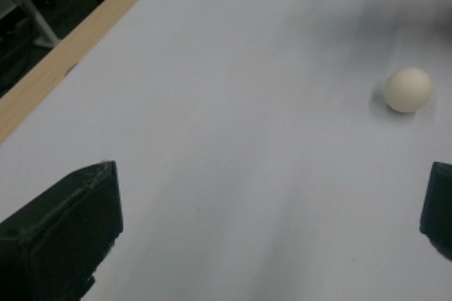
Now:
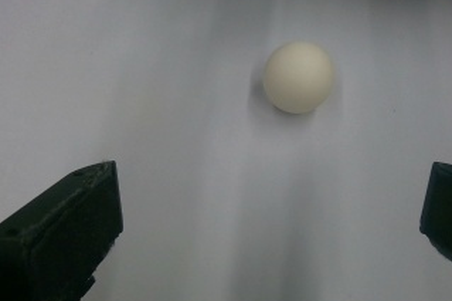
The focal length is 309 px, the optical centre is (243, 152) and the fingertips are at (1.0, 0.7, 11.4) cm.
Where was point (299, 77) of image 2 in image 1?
[410, 86]
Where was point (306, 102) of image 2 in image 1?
[410, 105]
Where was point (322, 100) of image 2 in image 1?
[421, 105]
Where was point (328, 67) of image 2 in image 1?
[429, 84]
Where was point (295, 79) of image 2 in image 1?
[407, 87]
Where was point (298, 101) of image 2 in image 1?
[405, 103]
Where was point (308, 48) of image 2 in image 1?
[417, 72]
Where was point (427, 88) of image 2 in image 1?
out of view
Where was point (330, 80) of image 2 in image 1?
[429, 92]
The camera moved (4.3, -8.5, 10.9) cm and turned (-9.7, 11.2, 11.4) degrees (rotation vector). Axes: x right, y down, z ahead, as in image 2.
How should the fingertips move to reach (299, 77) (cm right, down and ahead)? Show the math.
In image 1: (410, 86)
Lens distortion: small
With the camera's turn undone = (410, 86) rotated by (9.7, -11.2, -11.4) degrees = (325, 11)
Shift in y = 11 - 77 = -66 px
Pixels from centre = 11 - 152 = -141 px
Depth = (focal length * move down - pixels from centre * move ahead) / shift = (309 * (-8.5) - (-141) * 10.9) / (-66) = (-2626.5 - (-1536.9)) / (-66) = -1089.6 / (-66) = 16.5 cm
Right of the camera = (x - centre x) * depth / focal length = (299 - 243) * 16.5 / 309 = 3.0 cm
Down from the camera = (y - centre y) * depth / focal length = (77 - 152) * 16.5 / 309 = -4.0 cm
From the fingertips = (right, down, depth) - fingertips = (3.0, -4.0, 16.5) - (1.0, 0.7, 11.4) = (2.0, -4.7, 5.1) cm
Between the fingers? no
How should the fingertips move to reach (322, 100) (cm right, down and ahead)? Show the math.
In image 1: (421, 105)
Lens distortion: small
With the camera's turn undone = (421, 105) rotated by (9.7, -11.2, -11.4) degrees = (337, 28)
Shift in y = 28 - 100 = -72 px
Pixels from centre = 28 - 152 = -124 px
Depth = (focal length * move down - pixels from centre * move ahead) / shift = (309 * (-8.5) - (-124) * 10.9) / (-72) = (-2626.5 - (-1351.6)) / (-72) = -1274.9 / (-72) = 17.7 cm
Right of the camera = (x - centre x) * depth / focal length = (322 - 243) * 17.7 / 309 = 4.5 cm
Down from the camera = (y - centre y) * depth / focal length = (100 - 152) * 17.7 / 309 = -3.0 cm
From the fingertips = (right, down, depth) - fingertips = (4.5, -3.0, 17.7) - (1.0, 0.7, 11.4) = (3.5, -3.7, 6.3) cm
Between the fingers? no
